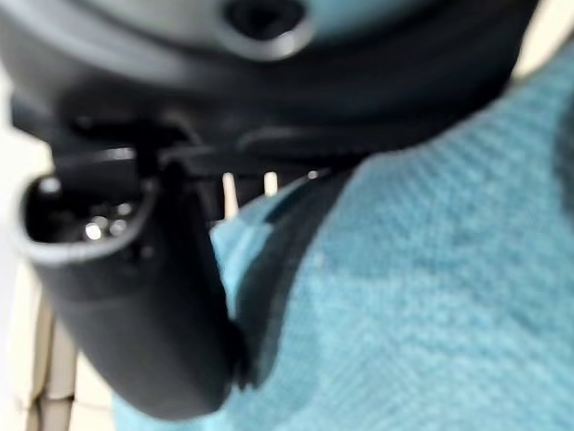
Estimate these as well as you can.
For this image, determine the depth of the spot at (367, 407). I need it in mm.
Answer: 61 mm
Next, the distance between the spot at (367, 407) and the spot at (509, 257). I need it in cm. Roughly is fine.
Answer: 4 cm
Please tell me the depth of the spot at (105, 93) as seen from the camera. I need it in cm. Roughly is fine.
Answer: 5 cm
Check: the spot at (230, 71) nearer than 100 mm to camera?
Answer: yes
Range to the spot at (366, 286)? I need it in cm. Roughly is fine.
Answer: 6 cm
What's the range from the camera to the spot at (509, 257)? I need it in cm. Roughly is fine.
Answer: 4 cm
